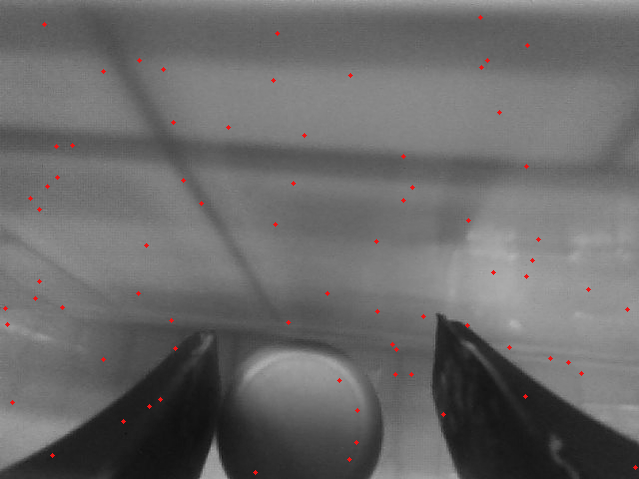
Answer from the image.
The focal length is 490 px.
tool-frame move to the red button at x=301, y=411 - left by 0.006 m, down by 0.010 m, back by 0.005 m
